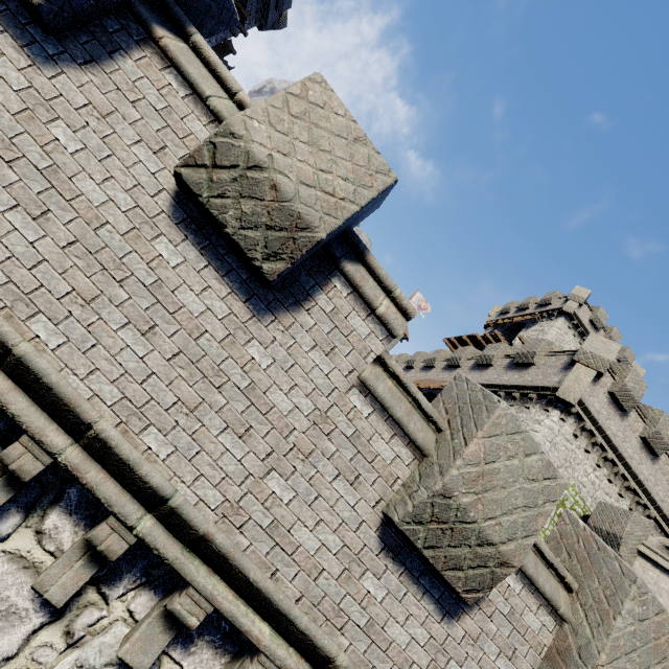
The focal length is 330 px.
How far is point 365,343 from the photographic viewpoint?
150 inches

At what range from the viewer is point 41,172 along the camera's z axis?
2949 millimetres

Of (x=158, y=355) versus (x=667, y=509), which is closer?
(x=158, y=355)

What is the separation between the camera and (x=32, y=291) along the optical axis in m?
2.84

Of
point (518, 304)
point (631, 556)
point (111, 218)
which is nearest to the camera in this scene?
point (111, 218)

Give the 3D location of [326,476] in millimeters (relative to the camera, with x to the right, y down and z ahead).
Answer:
(-83, 1496, 3533)

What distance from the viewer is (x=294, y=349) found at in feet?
11.6

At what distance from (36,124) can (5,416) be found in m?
2.65

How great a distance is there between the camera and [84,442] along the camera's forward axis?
293cm

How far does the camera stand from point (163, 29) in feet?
11.1

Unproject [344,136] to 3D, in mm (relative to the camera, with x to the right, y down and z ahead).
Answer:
(101, -2016, 3404)

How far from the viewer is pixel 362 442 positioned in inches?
146

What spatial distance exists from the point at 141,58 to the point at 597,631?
8174 mm

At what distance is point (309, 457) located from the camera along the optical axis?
11.5 feet

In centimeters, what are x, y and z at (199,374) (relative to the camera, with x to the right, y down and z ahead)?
(-129, 38, 320)

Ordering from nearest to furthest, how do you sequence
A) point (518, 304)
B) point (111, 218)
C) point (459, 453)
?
point (111, 218) < point (459, 453) < point (518, 304)

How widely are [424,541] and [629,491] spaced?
19505mm

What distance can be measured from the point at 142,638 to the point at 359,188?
15.7ft

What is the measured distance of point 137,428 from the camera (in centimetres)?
298

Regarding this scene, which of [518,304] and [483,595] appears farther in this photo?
[518,304]

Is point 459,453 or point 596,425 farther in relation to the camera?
point 596,425

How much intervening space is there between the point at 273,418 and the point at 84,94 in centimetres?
355

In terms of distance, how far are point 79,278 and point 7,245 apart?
58 cm
